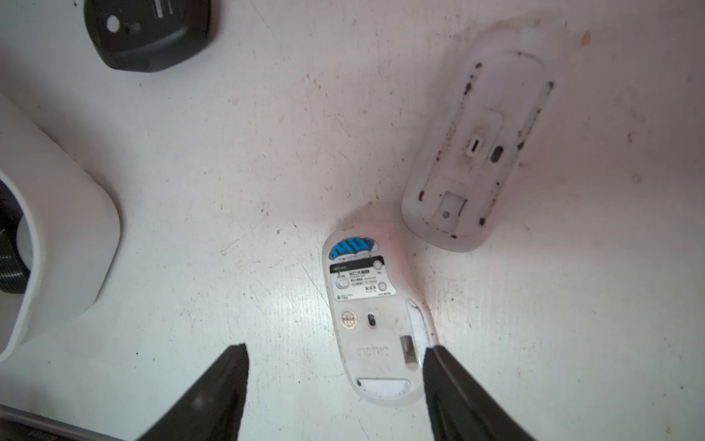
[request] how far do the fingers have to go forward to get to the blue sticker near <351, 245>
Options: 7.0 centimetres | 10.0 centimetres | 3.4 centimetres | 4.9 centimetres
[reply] 7.0 centimetres
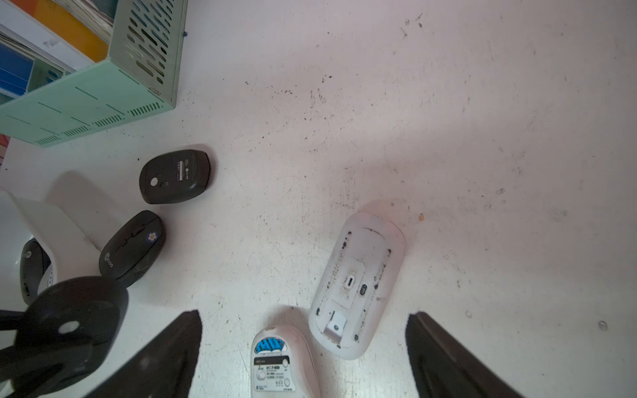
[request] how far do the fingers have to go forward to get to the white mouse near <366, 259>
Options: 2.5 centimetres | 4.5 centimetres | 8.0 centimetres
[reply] 8.0 centimetres
